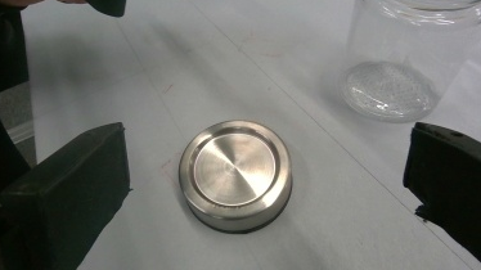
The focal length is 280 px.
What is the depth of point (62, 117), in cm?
24.4
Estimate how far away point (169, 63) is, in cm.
27.7
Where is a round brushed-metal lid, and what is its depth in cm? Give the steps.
Position in the image: (235, 171)
Opposite edges: (179, 176), (291, 176)
Size in the image = 291 - 179 = 112 px
True size ≈ 6.9 cm
Depth = focal length × true size / size in the image = 280 × 6.9 / 112 = 17.2 cm
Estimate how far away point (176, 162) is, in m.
0.203
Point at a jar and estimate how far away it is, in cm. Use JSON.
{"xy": [427, 7], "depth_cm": 15.3}
